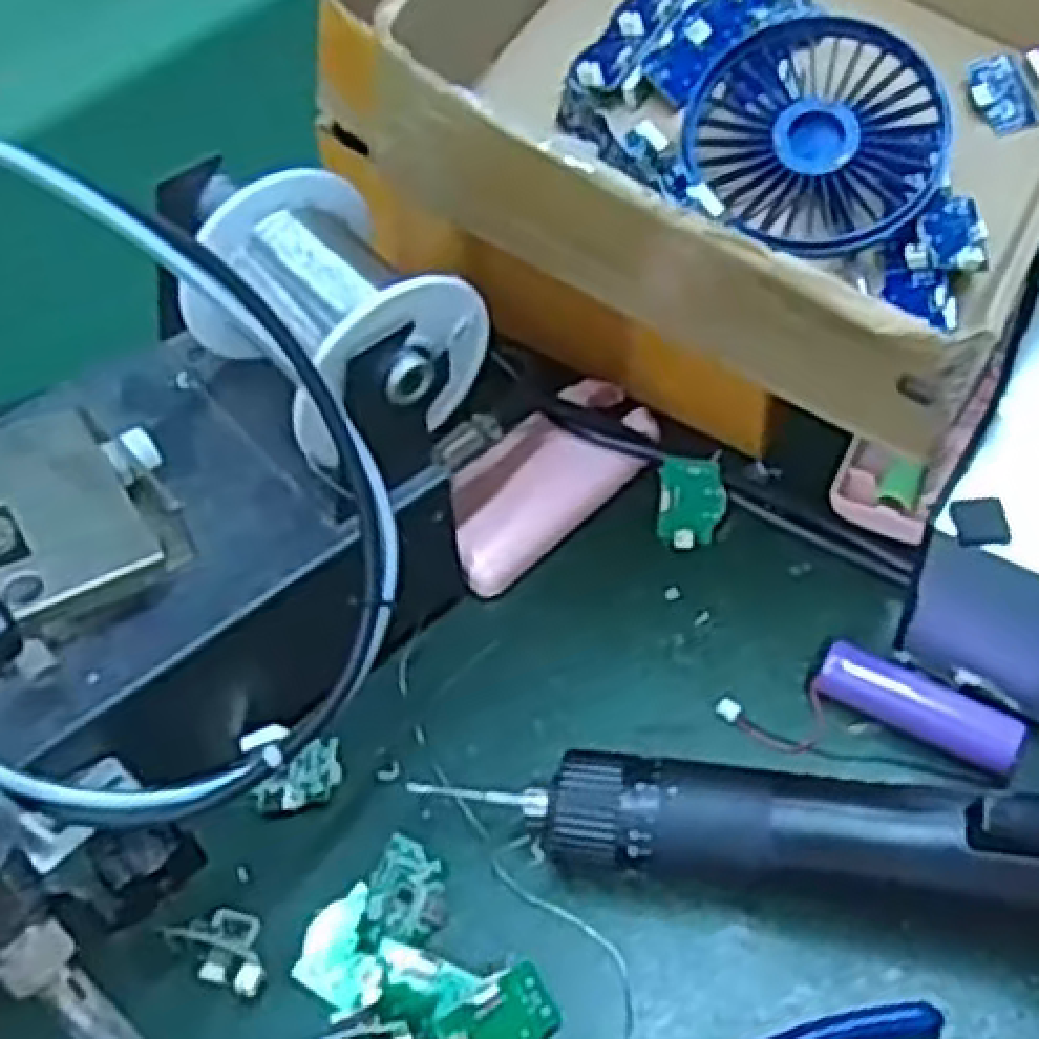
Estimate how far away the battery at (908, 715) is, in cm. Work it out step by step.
Opposite edges: (819, 661), (1020, 755)
True size ≈ 7.2 cm
Size in pixels = √((1020 − 819)² + (755 − 661)²) = 222 px
Focal length ≈ 1310 px
Distance = focal length × true size / size in pixels = 1310 × 7.2 / 222 = 42.5 cm
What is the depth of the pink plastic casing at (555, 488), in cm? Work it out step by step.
Opposite edges: (460, 565), (644, 406)
True size ≈ 8.8 cm
Size in pixels = √((644 − 460)² + (565 − 406)²) = 243 px
Distance = focal length × true size / size in pixels = 1310 × 8.8 / 243 = 47.4 cm
